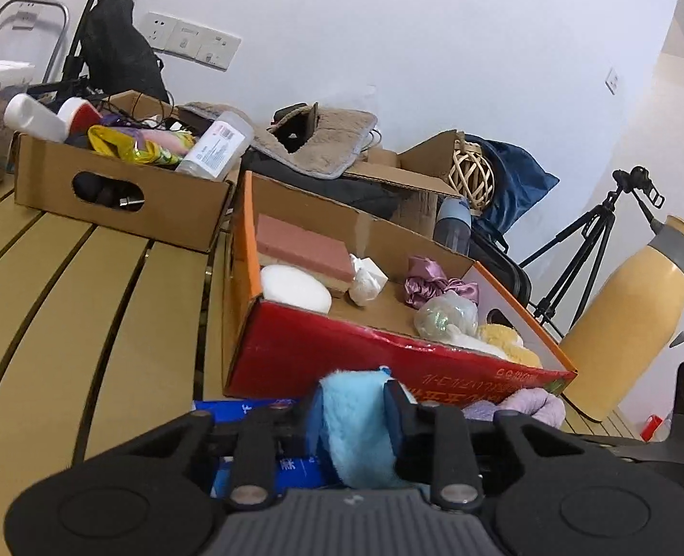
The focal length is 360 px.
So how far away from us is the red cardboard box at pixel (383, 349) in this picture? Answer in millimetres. 193 millimetres
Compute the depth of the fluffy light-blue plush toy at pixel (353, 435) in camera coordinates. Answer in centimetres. 13.3 centimetres
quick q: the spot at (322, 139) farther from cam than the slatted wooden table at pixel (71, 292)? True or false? True
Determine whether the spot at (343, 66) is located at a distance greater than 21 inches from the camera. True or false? True
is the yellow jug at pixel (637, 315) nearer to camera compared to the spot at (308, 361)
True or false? False
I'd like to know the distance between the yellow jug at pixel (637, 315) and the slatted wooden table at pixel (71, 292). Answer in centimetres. 58.6 centimetres
